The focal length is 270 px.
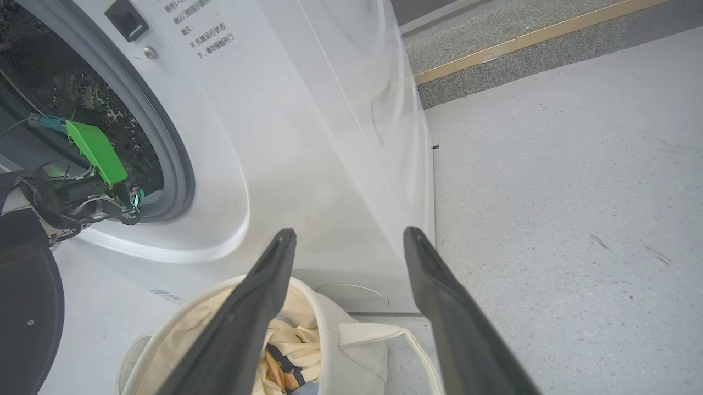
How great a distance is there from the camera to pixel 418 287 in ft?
0.279

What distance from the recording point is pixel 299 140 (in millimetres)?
199

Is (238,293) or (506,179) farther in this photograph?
(506,179)

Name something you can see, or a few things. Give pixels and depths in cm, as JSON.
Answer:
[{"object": "white front-loading washing machine", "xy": [307, 143], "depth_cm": 19.9}]

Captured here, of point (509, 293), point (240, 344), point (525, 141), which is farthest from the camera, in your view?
point (525, 141)

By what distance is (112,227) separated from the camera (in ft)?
1.371

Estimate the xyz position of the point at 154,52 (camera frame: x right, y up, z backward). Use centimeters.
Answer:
(-13.5, 10.0, -18.4)

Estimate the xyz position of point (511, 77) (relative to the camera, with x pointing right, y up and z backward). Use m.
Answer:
(0.458, 0.333, -0.748)

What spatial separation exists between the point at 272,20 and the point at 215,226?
291 millimetres

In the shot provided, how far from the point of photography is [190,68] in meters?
0.168

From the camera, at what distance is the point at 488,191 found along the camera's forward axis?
543 millimetres

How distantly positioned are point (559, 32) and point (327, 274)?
810mm

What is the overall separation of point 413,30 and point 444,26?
114mm

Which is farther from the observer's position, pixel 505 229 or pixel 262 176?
pixel 505 229

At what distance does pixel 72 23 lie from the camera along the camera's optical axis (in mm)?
177

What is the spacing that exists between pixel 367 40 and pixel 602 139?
0.523 m

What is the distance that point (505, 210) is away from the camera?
0.500m

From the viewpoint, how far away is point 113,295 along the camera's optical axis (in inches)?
37.71
